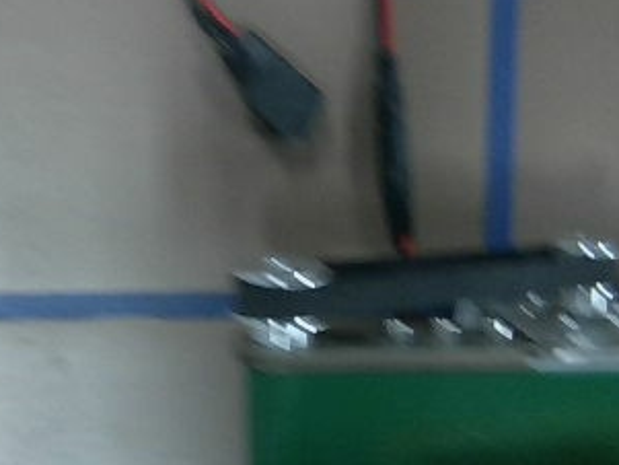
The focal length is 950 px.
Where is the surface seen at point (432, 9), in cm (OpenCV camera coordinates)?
(4.2, -7.7, 33.6)

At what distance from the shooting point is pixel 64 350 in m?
0.342

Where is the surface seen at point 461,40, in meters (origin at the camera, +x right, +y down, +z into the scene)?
(0.052, -0.067, 0.339)

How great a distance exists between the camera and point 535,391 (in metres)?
0.333

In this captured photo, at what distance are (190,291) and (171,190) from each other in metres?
0.037

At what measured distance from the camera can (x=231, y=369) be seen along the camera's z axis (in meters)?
0.350

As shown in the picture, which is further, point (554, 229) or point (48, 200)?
point (554, 229)

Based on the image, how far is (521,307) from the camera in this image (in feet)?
1.096

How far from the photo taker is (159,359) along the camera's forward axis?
0.346 m

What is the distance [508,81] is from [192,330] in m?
0.143

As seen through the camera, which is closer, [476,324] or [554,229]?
[476,324]

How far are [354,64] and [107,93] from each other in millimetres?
87

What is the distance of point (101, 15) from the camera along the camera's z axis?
32.3 centimetres

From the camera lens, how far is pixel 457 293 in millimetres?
330

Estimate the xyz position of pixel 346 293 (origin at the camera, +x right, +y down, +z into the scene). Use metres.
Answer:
(0.012, 0.021, 0.330)

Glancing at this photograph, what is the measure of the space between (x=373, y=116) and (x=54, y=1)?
118 millimetres

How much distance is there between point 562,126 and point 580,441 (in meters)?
0.109

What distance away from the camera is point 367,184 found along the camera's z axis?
1.127 ft

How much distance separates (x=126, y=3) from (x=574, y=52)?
0.157 meters

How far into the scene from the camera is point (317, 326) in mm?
332
